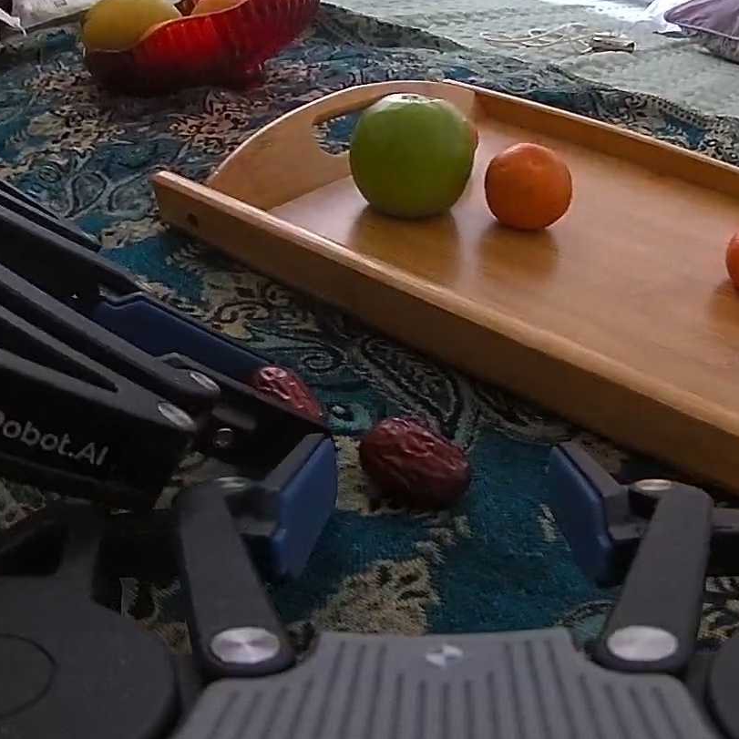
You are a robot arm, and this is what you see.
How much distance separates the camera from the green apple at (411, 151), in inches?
That's 11.2 in.
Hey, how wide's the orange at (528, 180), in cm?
Approximately 3.8 cm.
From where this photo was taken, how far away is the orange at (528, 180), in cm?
It's 29.3 cm away.
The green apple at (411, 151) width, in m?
Close to 0.054 m.
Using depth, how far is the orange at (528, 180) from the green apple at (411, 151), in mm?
Straight line: 52 mm.
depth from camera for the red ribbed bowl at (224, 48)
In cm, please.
44.5 cm from the camera.
